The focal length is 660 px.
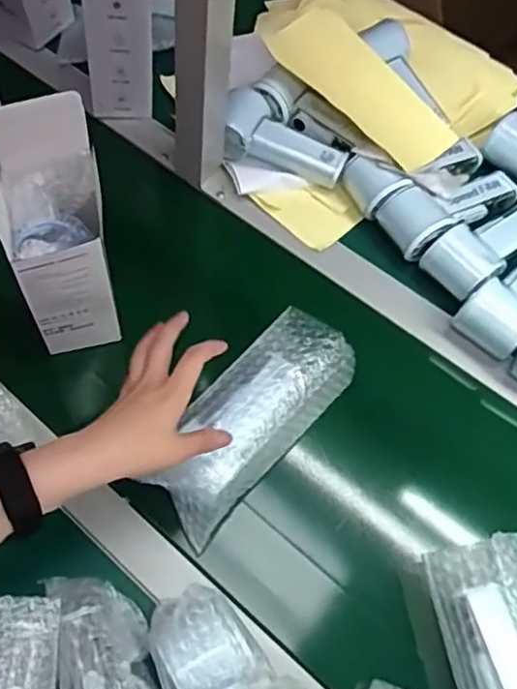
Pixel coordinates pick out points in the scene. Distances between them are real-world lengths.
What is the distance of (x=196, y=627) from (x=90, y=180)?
1.107 ft

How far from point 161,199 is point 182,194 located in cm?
3.1

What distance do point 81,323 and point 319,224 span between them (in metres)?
0.284

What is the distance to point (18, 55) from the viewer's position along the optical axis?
2.640 feet

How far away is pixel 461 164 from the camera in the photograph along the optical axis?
745 millimetres

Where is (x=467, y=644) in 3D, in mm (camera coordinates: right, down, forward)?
(147, 216, 504)

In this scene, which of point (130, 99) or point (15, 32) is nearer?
point (130, 99)

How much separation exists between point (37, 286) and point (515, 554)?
0.415m

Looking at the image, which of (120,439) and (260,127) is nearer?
(120,439)

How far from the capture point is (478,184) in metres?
0.732

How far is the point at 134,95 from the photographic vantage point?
2.422ft

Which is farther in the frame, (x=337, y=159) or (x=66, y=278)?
(x=337, y=159)

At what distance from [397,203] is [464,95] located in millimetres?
212

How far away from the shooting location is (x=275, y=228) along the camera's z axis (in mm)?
722

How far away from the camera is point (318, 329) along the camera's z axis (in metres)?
0.594

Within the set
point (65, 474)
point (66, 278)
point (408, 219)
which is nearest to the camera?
point (65, 474)

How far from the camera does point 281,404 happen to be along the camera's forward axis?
55.7 centimetres

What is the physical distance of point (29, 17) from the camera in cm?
80.0

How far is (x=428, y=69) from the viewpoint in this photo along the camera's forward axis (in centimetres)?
78.5

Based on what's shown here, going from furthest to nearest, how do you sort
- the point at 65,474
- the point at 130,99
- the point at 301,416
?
1. the point at 130,99
2. the point at 301,416
3. the point at 65,474

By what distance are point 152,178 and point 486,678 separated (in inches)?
22.68

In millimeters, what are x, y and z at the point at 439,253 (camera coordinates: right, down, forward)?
(169, -89, 662)

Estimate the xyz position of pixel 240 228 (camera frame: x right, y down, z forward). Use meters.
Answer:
(-0.022, -0.129, 0.732)
